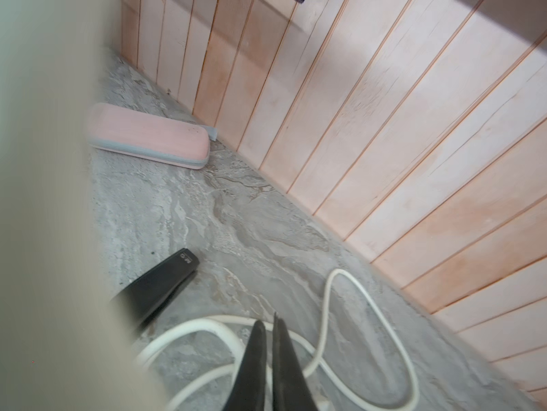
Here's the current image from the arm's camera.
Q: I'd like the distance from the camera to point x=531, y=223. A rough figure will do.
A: Point x=531, y=223 sits about 12in away.
